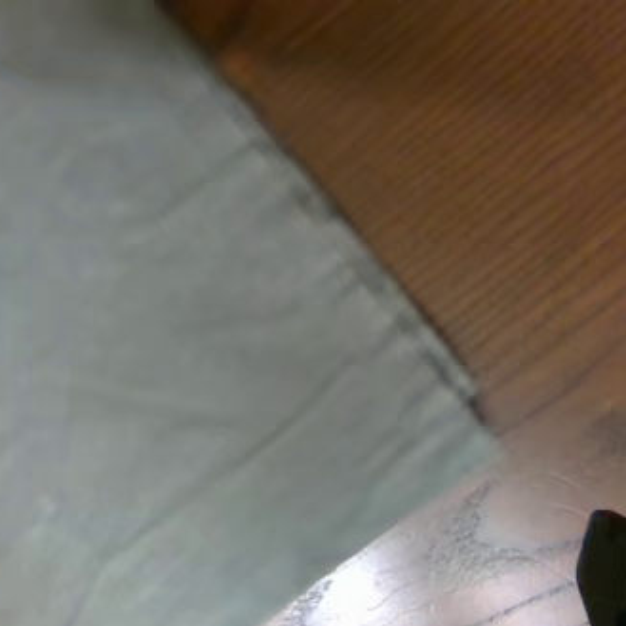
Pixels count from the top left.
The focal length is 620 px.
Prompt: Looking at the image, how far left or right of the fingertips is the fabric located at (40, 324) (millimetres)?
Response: left by 93

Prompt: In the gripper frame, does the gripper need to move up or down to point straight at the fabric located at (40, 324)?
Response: down

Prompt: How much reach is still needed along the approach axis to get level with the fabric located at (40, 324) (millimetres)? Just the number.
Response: 155

